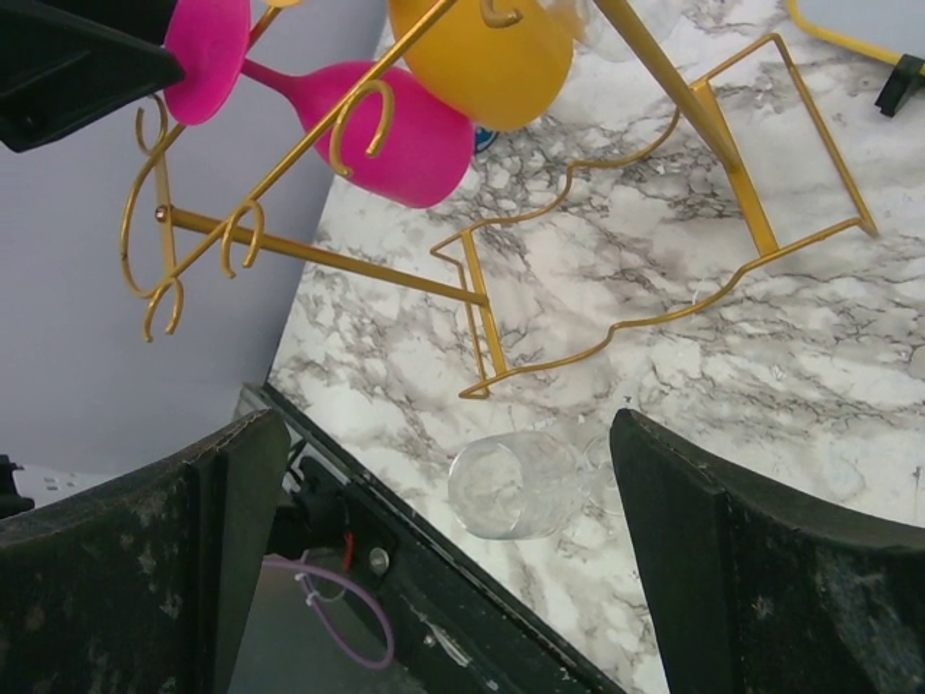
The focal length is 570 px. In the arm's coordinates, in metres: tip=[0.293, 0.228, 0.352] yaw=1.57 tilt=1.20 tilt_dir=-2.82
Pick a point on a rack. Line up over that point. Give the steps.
Rack: at (695, 100)
Going straight down, the gripper lands at: (760, 454)
Error right in the picture ≈ 0.024 m, ignoring height (the point only appears left of the landing spot because of the viewpoint)
Error up in the picture ≈ 0.190 m
Picture right, in the arm's axes = (cos(yaw), sin(yaw)) = (cos(1.57), sin(1.57)) = (0.001, 1.000)
Picture up, in the arm's axes = (-sin(yaw), cos(yaw)) = (-1.000, 0.001)
Move = error right * picture right + error up * picture up = 0.024 * (0.001, 1.000) + 0.190 * (-1.000, 0.001) = (-0.190, 0.024) m
Goal = tip + move = (0.293, 0.228) + (-0.190, 0.024) = (0.103, 0.252) m
Distance to move = sqrt((-0.190)^2 + 0.024^2) = 0.192 m
Lined up to begin with (within 0.02 m)? 0.192 >= 0.02, so no
